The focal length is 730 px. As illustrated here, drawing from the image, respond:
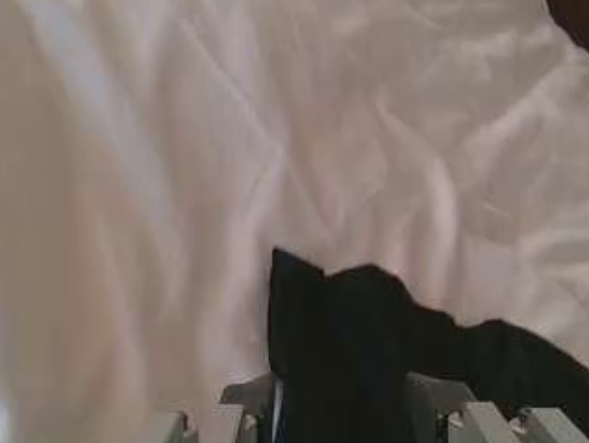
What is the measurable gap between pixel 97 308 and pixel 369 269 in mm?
166

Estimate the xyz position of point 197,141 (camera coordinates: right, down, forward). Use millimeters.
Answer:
(-48, -39, 361)

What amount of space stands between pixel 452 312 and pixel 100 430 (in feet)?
0.880

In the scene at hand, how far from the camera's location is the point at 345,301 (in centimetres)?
36.8

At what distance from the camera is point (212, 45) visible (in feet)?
1.337

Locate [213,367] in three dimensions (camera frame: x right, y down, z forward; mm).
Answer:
(-31, 58, 286)

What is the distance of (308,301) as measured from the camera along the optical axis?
0.352m

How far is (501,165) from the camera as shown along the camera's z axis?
2.279 feet

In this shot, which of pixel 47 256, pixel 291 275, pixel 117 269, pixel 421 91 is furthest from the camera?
pixel 421 91

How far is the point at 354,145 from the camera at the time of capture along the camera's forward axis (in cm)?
47.5

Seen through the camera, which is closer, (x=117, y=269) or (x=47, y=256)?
(x=47, y=256)

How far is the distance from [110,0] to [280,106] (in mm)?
110

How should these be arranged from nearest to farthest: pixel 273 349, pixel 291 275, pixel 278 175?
pixel 273 349, pixel 291 275, pixel 278 175

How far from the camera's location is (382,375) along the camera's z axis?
35.0 centimetres

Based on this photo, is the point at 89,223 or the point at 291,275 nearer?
the point at 89,223

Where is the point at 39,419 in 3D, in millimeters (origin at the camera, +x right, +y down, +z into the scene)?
(-73, 57, 209)

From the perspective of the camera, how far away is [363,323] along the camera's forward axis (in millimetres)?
364

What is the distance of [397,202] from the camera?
1.551 ft

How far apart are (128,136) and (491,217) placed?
361 millimetres

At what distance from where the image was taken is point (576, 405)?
44.2cm

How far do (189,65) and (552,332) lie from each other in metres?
0.306

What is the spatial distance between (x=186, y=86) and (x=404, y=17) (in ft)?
1.362

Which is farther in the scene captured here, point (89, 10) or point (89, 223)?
point (89, 10)
